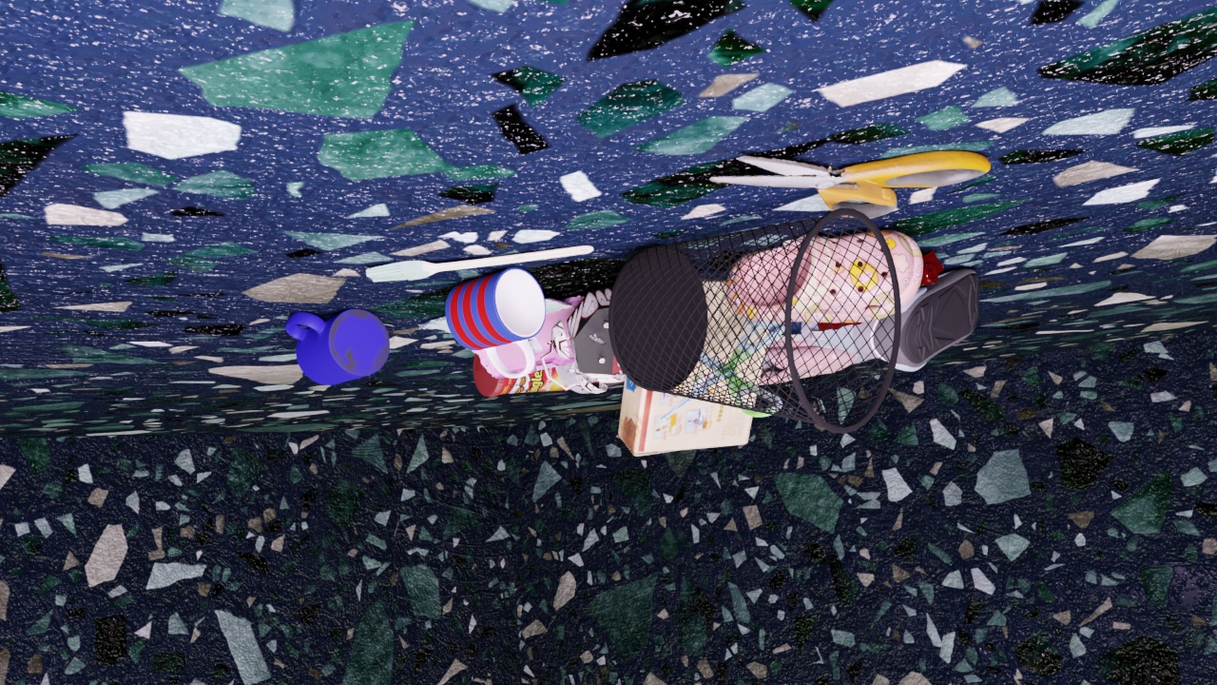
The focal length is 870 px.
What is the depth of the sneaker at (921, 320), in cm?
111.5
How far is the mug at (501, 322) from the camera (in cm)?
91.5
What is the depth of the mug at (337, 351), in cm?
103.9
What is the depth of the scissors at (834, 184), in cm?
66.9
